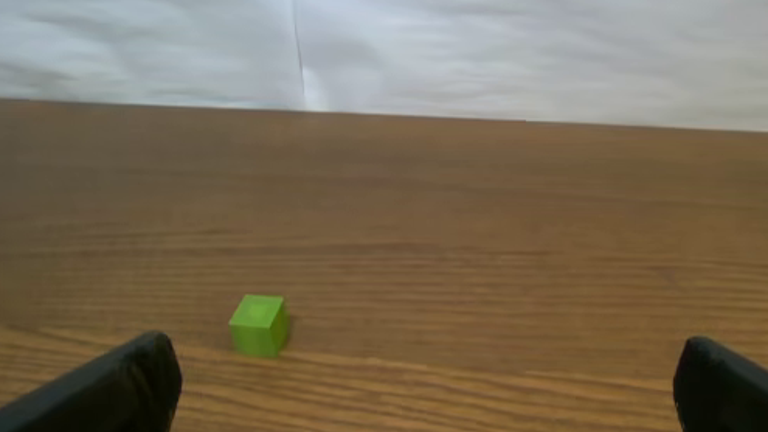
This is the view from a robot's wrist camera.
> Would you mind estimating how wide the small green plastic cube is in cm?
3.4
> Compute the depth of the small green plastic cube in camera coordinates. Report lengths in cm.
30.8
